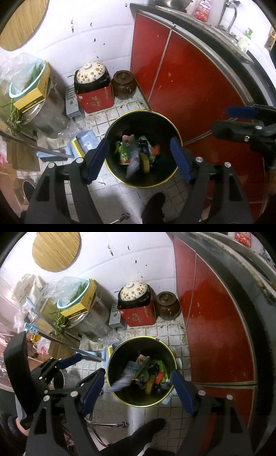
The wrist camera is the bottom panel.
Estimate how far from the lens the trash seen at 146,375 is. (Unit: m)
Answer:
Estimated at 0.50m.
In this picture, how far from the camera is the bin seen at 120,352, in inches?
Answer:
It's roughly 16in from the lens.
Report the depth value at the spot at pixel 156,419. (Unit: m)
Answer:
The spot at pixel 156,419 sits about 0.64m away.
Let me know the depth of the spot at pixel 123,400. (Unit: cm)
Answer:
31cm from the camera.
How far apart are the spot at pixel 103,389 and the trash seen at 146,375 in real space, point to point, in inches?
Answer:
That's roughly 22in.
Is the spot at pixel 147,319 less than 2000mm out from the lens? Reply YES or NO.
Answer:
YES.
